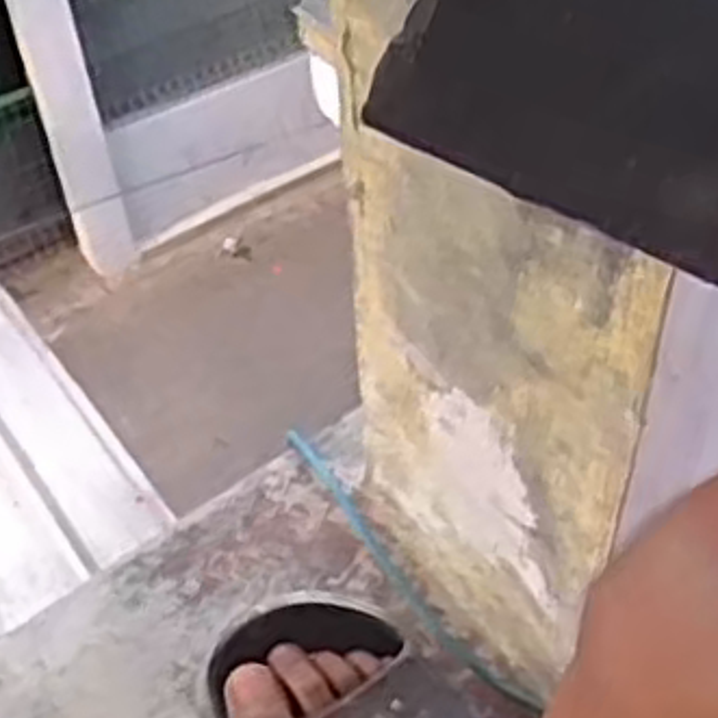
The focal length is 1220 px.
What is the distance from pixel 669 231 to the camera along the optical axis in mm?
279

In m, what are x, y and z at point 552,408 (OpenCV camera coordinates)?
(0.080, 0.021, 0.503)

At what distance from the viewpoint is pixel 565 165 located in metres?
0.275

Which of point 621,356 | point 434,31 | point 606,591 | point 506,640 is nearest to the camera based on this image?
point 434,31

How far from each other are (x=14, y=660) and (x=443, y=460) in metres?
0.270

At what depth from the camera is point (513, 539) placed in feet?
2.007

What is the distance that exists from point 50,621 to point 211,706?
0.146m

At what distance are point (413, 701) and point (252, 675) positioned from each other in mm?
80

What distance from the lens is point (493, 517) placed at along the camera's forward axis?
0.619 meters

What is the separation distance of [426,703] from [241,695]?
0.090 metres

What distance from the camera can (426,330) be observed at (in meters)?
0.573

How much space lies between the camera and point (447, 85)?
0.882 ft

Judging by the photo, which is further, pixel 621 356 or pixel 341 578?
pixel 341 578

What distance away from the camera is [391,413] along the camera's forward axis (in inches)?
26.18

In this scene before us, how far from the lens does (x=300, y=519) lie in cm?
75.9

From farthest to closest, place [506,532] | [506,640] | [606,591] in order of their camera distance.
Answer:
[506,640], [506,532], [606,591]

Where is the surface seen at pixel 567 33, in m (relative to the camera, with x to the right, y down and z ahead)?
(0.045, -0.070, 0.257)

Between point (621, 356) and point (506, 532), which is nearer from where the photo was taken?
point (621, 356)

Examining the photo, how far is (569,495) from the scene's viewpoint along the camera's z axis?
53.2cm

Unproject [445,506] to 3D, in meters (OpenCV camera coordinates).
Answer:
(0.048, 0.080, 0.671)

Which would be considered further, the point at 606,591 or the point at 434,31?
the point at 606,591

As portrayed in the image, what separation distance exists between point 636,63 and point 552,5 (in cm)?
2.2

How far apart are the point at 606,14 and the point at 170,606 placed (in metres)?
0.542
